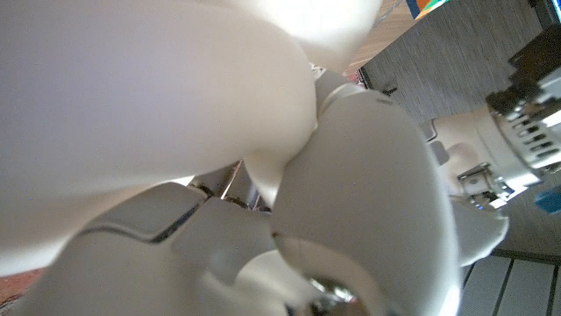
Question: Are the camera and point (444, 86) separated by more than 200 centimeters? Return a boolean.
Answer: False

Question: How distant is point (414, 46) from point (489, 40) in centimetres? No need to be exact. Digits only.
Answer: 44

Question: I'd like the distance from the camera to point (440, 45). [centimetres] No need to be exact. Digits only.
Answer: 143

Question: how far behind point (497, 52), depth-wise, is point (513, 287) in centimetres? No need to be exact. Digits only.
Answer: 21

